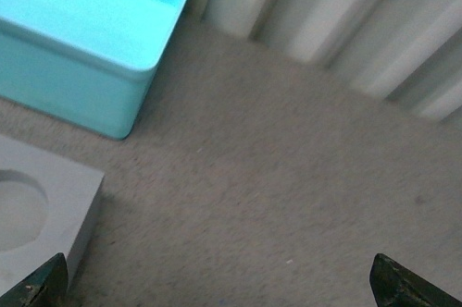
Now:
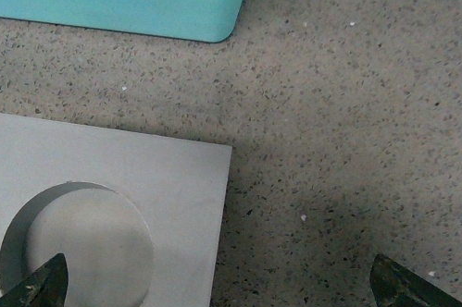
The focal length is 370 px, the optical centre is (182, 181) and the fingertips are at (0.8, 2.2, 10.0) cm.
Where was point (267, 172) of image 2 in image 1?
[129, 220]
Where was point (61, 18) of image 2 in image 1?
[18, 98]
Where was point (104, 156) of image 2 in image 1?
[34, 161]
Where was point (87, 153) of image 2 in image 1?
[25, 158]
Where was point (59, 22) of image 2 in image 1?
[17, 101]
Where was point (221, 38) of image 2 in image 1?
[119, 136]
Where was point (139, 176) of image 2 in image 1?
[51, 175]
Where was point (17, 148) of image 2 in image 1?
out of view
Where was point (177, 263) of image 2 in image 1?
[61, 220]
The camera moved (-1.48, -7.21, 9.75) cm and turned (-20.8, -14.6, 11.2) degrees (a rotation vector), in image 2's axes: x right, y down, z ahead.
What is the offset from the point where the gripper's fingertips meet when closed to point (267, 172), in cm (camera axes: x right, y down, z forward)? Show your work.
Same point in image 1: (129, 220)
Lens distortion: small
With the camera's turn undone = (129, 220) rotated by (20.8, 14.6, -11.2) degrees = (219, 84)
Shift in y = 84 - 172 = -88 px
Pixels from centre = 84 - 181 = -97 px
Depth = (focal length · move down - pixels from centre · move ahead) / shift = (370 · (-7.21) - (-97) · 9.75) / (-88) = (-2667.7 - (-945.75)) / (-88) = -1721.95 / (-88) = 19.6 cm
Right of the camera = (x - centre x) · depth / focal length = (267 - 182) · 19.6 / 370 = 4.5 cm
Down from the camera = (y - centre y) · depth / focal length = (172 - 181) · 19.6 / 370 = -0.5 cm
From the fingertips = (right, down, depth) - fingertips = (4.5, -0.5, 19.6) - (0.8, 2.2, 10.0) = (3.7, -2.7, 9.6) cm
Is that point where the fingertips would close? no
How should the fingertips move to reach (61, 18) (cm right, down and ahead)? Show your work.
Same point in image 1: (18, 98)
Lens distortion: small
With the camera's turn undone = (18, 98) rotated by (20.8, 14.6, -11.2) degrees = (80, -19)
Shift in y = -19 - 18 = -37 px
Pixels from centre = -19 - 181 = -200 px
Depth = (focal length · move down - pixels from centre · move ahead) / shift = (370 · (-7.21) - (-200) · 9.75) / (-37) = (-2667.7 - (-1950)) / (-37) = -717.7 / (-37) = 19.4 cm
Right of the camera = (x - centre x) · depth / focal length = (61 - 182) · 19.4 / 370 = -6.3 cm
Down from the camera = (y - centre y) · depth / focal length = (18 - 181) · 19.4 / 370 = -8.5 cm
From the fingertips = (right, down, depth) - fingertips = (-6.3, -8.5, 19.4) - (0.8, 2.2, 10.0) = (-7.1, -10.7, 9.4) cm
Is that point where the fingertips would close? no
